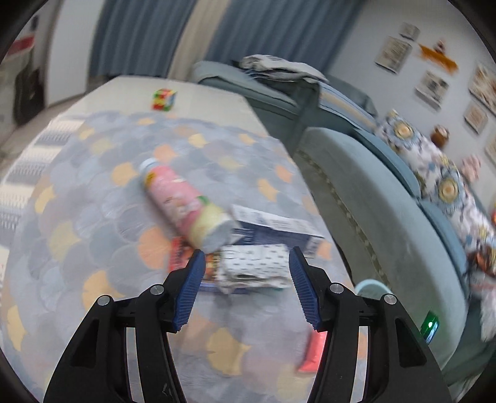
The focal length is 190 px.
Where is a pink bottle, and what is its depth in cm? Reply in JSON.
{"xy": [183, 201], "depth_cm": 19.5}
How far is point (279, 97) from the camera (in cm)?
112.0
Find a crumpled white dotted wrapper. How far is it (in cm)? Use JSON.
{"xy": [253, 268], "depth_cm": 20.0}
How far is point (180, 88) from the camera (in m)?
0.686
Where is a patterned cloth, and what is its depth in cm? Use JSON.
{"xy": [93, 198], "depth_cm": 20.7}
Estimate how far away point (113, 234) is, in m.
0.193
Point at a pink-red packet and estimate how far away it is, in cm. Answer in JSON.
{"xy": [315, 350], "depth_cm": 16.6}
